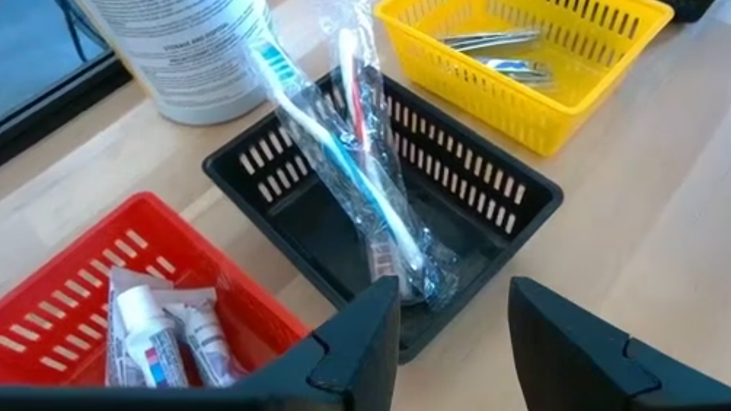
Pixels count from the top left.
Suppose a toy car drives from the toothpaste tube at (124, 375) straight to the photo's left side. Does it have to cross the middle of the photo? no
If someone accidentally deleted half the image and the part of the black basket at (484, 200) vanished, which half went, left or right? right
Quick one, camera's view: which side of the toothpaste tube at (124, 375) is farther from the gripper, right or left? left
